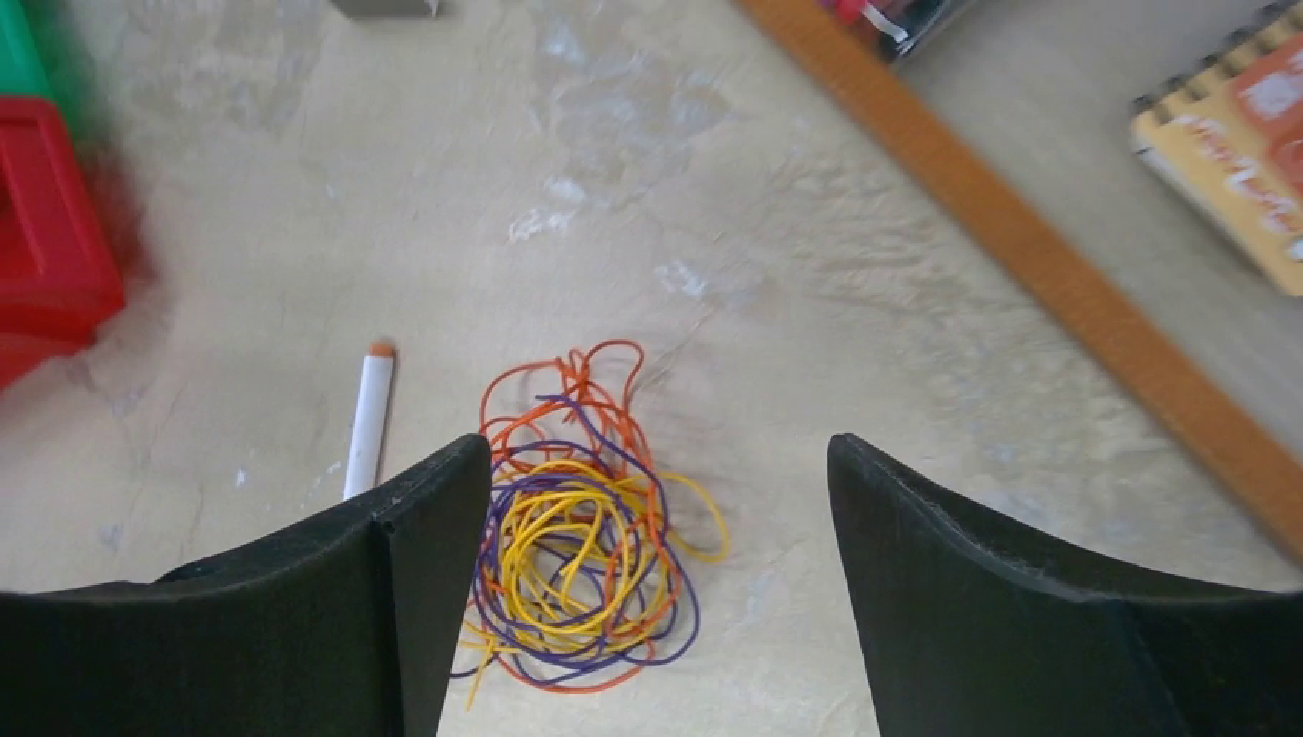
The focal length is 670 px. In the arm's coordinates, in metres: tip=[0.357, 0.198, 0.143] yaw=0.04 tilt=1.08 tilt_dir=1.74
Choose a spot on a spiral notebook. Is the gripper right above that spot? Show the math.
Spiral notebook: at (1219, 126)
Where the gripper would land: (735, 466)
Gap right in the picture ≈ 0.172 m
Gap up in the picture ≈ 0.112 m
Picture right, in the arm's axes = (cos(yaw), sin(yaw)) = (cos(0.04), sin(0.04)) = (0.999, 0.040)
Picture up, in the arm's axes = (-sin(yaw), cos(yaw)) = (-0.040, 0.999)
Move = gap right · picture right + gap up · picture up = 0.172 · (0.999, 0.040) + 0.112 · (-0.040, 0.999) = (0.167, 0.119) m
Target = tip + move = (0.357, 0.198) + (0.167, 0.119) = (0.524, 0.317) m
Length of the move = √(0.167² + 0.119²) = 0.205 m
Lined up (within 0.02 m)? 0.205 ≥ 0.02, so no
